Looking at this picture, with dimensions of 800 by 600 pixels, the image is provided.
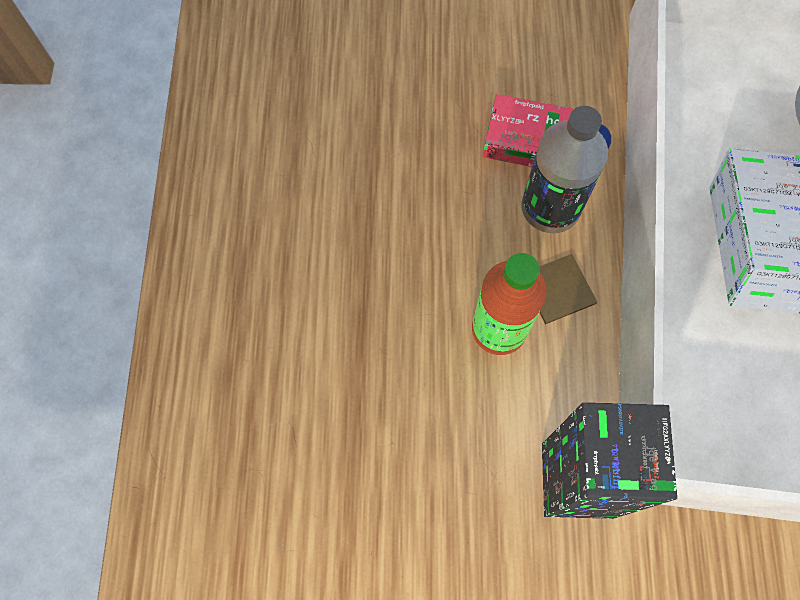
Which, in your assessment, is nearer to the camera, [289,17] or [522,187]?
[522,187]

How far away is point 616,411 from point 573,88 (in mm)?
480

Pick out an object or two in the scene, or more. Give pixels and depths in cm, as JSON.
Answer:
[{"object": "box", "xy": [519, 128], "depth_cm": 89.1}]

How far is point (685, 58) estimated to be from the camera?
954mm

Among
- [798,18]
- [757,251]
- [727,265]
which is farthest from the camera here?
[798,18]

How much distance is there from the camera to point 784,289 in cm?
76.2

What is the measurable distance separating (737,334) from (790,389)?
0.076 metres

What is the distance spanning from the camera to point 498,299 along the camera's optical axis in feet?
2.326

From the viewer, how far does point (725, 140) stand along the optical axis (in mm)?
914

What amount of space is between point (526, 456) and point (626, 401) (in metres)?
0.115

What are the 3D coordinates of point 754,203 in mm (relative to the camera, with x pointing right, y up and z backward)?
(363, 99, -796)

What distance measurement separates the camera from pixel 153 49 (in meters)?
1.996

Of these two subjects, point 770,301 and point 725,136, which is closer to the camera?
point 770,301

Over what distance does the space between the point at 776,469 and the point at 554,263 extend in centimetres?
30.7

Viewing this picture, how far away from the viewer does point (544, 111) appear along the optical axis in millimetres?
899

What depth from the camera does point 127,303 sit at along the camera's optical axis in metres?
1.758

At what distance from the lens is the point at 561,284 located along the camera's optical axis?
33.45 inches

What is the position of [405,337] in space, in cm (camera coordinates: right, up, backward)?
(0.6, -4.0, -83.5)
